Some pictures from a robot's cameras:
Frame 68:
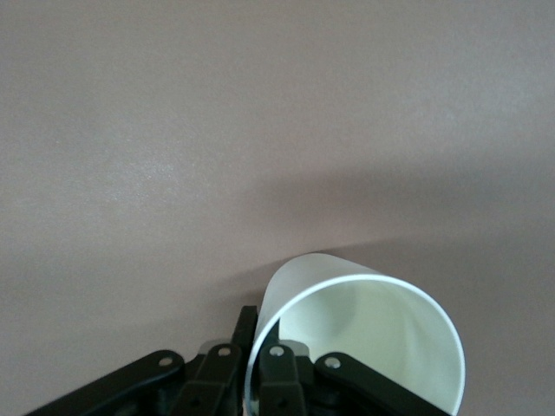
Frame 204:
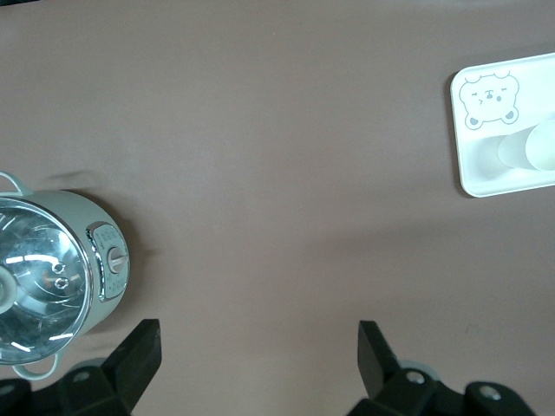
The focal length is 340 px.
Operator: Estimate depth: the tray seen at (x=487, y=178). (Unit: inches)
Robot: About 23.0 inches.
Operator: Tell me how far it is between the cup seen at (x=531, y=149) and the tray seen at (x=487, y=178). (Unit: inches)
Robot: About 3.8 inches.
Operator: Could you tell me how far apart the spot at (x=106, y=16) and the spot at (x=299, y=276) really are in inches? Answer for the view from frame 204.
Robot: About 21.8 inches.
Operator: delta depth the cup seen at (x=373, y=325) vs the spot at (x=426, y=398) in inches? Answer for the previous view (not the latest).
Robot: About 1.7 inches.
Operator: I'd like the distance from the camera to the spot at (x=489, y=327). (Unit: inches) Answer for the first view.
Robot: About 7.8 inches.
